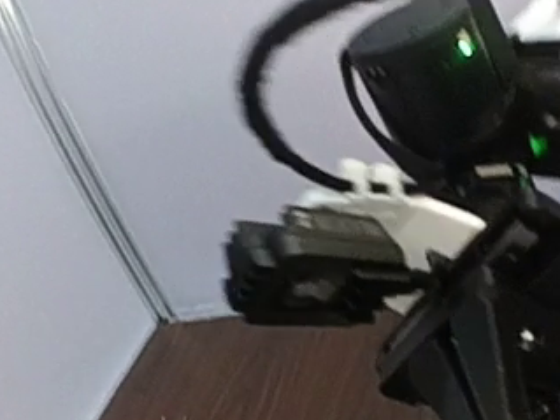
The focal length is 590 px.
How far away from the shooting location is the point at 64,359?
828 mm

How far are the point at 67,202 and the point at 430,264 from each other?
822mm

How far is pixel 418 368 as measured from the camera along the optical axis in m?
0.201

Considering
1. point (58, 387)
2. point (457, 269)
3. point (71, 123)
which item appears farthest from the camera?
point (71, 123)

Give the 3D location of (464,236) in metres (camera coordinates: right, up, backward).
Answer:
(0.066, -0.009, -0.206)

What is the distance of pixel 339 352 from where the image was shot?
71.8 centimetres

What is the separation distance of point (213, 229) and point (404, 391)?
73.5 centimetres

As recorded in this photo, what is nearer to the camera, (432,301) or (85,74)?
(432,301)

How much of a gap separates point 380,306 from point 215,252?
77.5 cm

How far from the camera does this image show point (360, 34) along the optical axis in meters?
0.253

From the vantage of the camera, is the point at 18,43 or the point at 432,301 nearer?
the point at 432,301

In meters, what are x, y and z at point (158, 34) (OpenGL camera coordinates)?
(-0.171, 0.247, -0.799)

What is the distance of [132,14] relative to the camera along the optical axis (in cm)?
79.6

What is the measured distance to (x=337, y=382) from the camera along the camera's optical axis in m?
0.671

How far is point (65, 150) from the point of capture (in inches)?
36.49

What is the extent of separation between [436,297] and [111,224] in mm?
843

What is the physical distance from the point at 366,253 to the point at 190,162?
73.2cm

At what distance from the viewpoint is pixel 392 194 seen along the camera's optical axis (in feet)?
0.636

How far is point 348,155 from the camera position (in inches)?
31.22

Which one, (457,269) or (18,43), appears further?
(18,43)

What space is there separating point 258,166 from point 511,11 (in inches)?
15.98

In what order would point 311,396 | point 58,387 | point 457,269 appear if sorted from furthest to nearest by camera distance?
point 58,387
point 311,396
point 457,269

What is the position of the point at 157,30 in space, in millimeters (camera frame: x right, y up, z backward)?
(-174, 251, -797)
